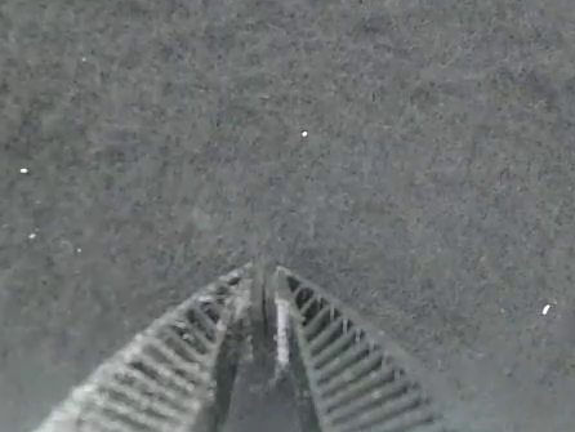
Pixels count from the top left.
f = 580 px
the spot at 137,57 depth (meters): 0.14
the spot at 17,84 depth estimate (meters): 0.13
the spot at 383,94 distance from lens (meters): 0.15
